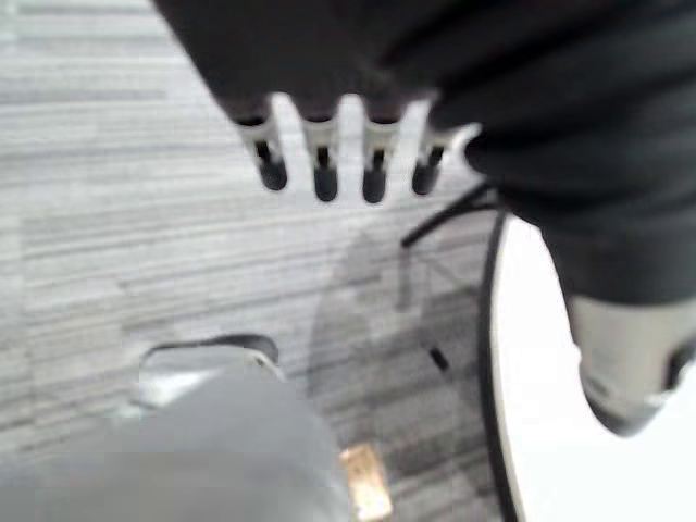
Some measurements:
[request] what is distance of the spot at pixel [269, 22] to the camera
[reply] 6.1 centimeters
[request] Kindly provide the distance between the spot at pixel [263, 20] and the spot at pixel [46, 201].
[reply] 63.7 centimeters
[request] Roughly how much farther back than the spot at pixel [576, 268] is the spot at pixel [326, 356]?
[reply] 45.8 centimeters
